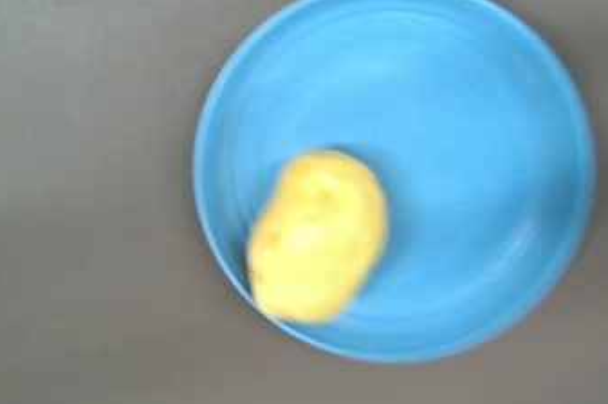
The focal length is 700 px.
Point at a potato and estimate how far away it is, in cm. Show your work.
Pixel: (318, 235)
Endpoints: (279, 318), (356, 159)
Size in pixels = √((356 − 279)² + (318 − 159)²) = 177 px
True size ≈ 8.9 cm
Distance = focal length × true size ÷ size in pixels = 700 × 8.9 ÷ 177 = 35.2 cm
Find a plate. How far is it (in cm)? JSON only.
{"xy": [414, 76], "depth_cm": 35.7}
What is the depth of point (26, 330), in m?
0.397
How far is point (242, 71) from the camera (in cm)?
34.3
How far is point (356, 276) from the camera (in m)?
0.346
